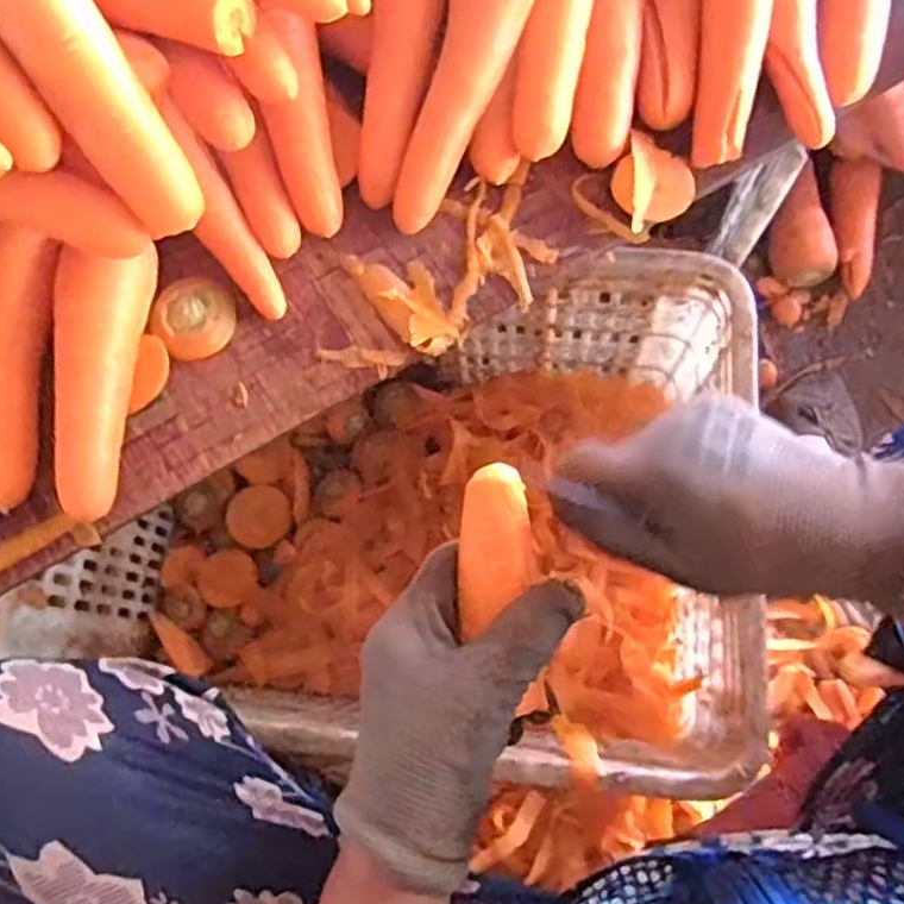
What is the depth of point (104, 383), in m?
0.441
